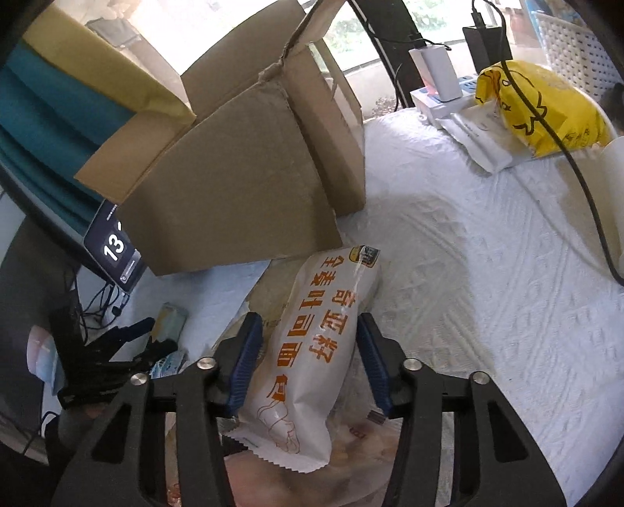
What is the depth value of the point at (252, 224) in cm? about 16.8 cm
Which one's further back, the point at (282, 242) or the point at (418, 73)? the point at (418, 73)
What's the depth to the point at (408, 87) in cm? about 26.8 cm
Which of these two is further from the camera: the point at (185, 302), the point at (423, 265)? the point at (185, 302)
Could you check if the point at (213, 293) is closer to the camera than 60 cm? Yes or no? yes
